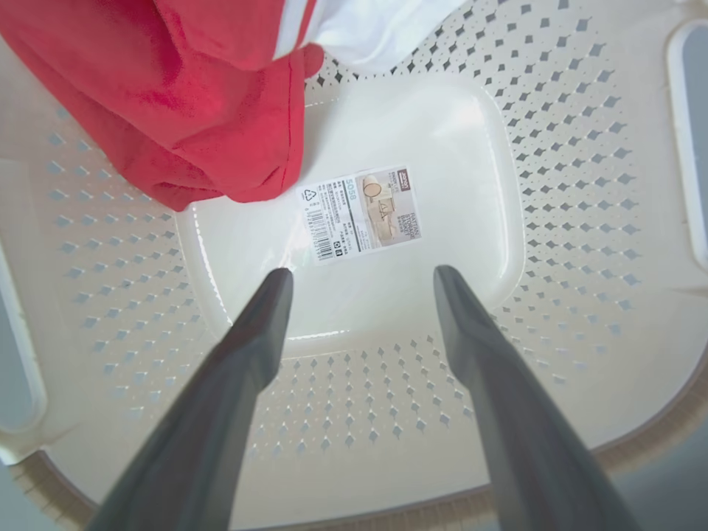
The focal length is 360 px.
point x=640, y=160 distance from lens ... 15.6 centimeters.
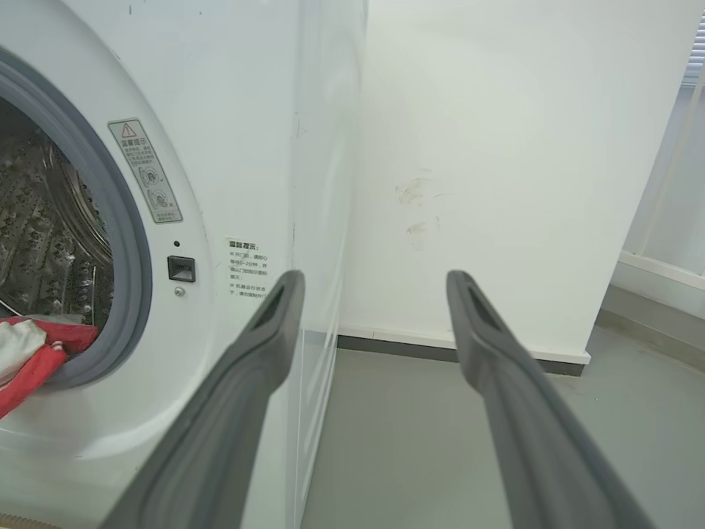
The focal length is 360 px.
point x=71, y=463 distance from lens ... 40.8 centimeters.
